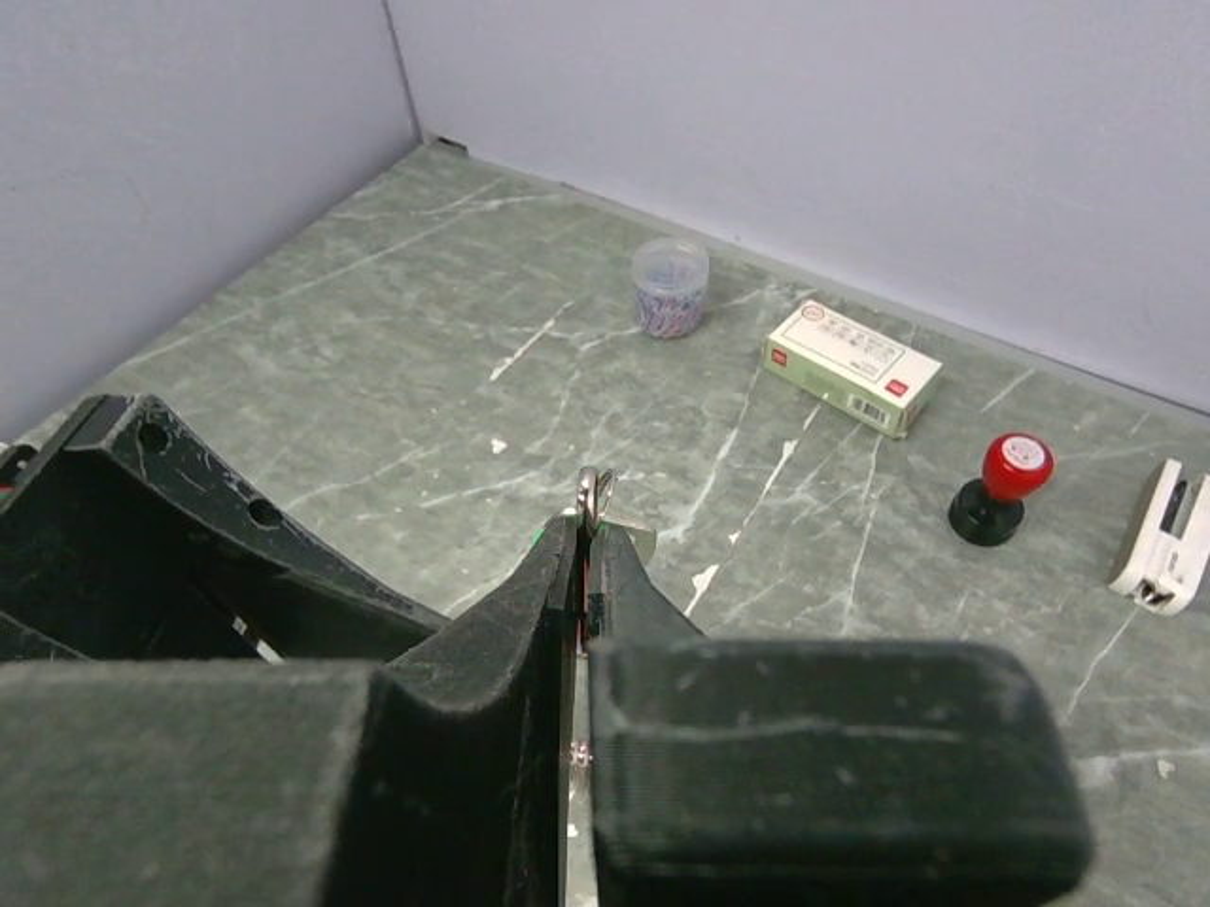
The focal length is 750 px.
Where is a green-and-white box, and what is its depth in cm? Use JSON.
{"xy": [863, 373], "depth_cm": 51.3}
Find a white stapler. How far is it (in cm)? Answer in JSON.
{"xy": [1158, 567], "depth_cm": 42.8}
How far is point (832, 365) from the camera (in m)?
0.519
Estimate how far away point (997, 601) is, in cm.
44.8
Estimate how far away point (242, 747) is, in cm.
3.4
